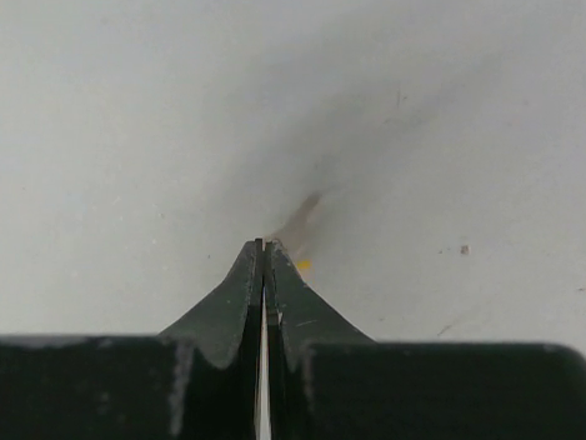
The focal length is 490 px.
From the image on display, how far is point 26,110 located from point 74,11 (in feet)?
0.143

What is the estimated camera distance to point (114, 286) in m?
0.202

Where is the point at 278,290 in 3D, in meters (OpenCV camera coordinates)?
(-0.003, 0.015, 0.102)

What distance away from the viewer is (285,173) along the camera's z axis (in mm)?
203

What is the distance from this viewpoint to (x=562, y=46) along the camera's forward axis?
0.682 feet

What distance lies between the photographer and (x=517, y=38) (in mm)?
205

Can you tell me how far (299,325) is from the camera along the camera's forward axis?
0.277 feet

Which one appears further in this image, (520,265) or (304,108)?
(520,265)

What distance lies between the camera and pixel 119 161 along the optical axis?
194mm

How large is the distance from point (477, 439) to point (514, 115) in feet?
0.673

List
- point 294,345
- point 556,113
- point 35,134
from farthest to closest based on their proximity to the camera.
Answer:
1. point 556,113
2. point 35,134
3. point 294,345

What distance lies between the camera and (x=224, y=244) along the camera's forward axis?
20.4 centimetres

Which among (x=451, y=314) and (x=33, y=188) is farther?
(x=451, y=314)

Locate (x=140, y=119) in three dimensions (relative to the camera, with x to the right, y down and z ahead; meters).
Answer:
(-0.062, -0.041, 0.193)

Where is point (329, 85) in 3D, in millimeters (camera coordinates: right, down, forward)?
(15, -55, 199)

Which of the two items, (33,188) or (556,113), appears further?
(556,113)

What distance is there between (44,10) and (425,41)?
15.4 cm

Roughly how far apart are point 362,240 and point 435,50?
8.5 centimetres

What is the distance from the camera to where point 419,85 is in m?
0.204

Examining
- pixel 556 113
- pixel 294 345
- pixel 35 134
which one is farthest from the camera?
pixel 556 113

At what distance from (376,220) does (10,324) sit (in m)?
0.160

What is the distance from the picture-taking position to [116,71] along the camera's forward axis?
7.44 inches

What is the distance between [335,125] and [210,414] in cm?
16.5
